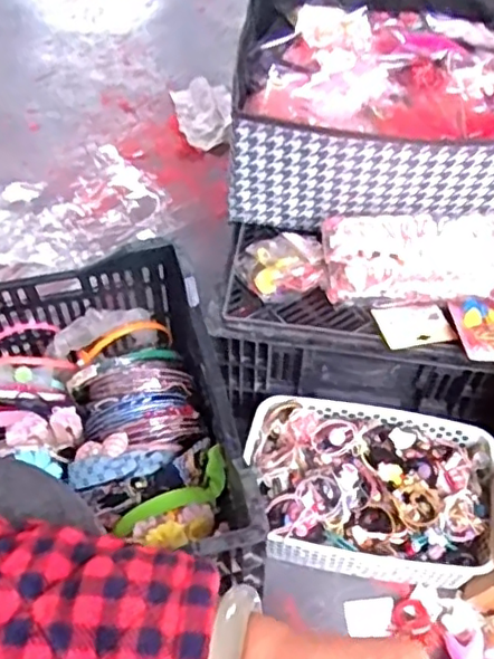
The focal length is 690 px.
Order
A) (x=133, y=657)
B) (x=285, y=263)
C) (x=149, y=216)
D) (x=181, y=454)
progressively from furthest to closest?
(x=149, y=216) → (x=285, y=263) → (x=181, y=454) → (x=133, y=657)

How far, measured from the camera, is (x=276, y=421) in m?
0.832

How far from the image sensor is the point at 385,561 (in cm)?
74.6

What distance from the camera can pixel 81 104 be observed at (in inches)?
57.20

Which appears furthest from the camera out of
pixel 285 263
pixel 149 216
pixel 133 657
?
pixel 149 216

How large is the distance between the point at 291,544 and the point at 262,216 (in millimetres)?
415

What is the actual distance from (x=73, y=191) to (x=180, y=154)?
0.275 m

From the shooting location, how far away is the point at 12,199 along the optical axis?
3.719ft

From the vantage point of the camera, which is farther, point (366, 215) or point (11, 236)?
point (11, 236)

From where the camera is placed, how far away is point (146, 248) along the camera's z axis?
0.822 meters

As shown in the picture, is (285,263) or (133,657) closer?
(133,657)

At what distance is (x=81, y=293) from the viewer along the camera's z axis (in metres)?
0.864

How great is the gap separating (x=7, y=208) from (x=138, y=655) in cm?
99.8

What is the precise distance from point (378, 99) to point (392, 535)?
0.496 meters

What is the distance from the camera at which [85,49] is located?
5.340ft

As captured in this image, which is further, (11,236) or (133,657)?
(11,236)

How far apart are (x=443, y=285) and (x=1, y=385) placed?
53.0cm

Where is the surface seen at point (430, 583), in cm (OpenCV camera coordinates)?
(22.0, 30.3, 79.3)

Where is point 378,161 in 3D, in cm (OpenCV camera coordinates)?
(14.7, -18.6, 78.4)

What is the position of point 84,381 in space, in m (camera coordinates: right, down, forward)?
(-0.198, 0.065, 0.844)

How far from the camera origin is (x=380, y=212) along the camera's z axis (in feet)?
2.810

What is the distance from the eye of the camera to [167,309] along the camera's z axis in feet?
2.934

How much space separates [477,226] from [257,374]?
0.320m
